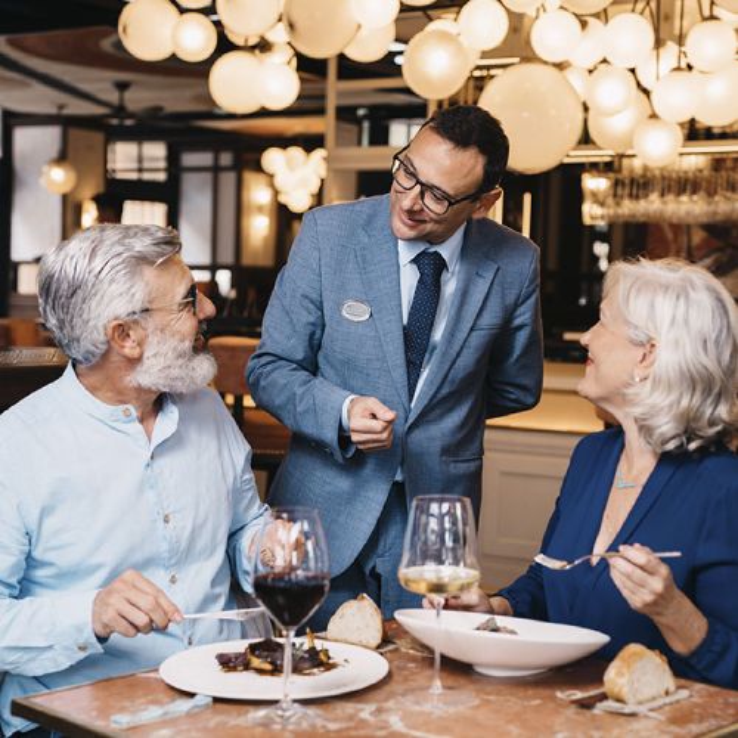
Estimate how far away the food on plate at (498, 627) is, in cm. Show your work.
Edge pixels: (475, 628), (517, 632)
True size ~ 7.1 cm
Apparent size = sqrt((517 - 475)**2 + (632 - 628)**2) = 42 px
Focal length ~ 1290 px
Depth = focal length * true size / apparent size = 1290 * 7.1 / 42 = 218.1 cm
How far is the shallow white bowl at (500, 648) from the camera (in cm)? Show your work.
Edge pixels: (393, 616), (609, 642)
True size ~ 33.1 cm
Apparent size = sqrt((609 - 393)**2 + (642 - 616)**2) = 218 px
Depth = focal length * true size / apparent size = 1290 * 33.1 / 218 = 195.9 cm
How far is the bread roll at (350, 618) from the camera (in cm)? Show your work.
Edge pixels: (325, 632), (383, 632)
True size ~ 10.0 cm
Apparent size = 383 - 325 = 58 px
Depth = focal length * true size / apparent size = 1290 * 10.0 / 58 = 222.4 cm
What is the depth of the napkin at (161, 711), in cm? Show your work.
Edge pixels: (110, 723), (212, 700)
True size ~ 14.5 cm
Apparent size = sqrt((212 - 110)**2 + (723 - 700)**2) = 105 px
Depth = focal length * true size / apparent size = 1290 * 14.5 / 105 = 178.1 cm
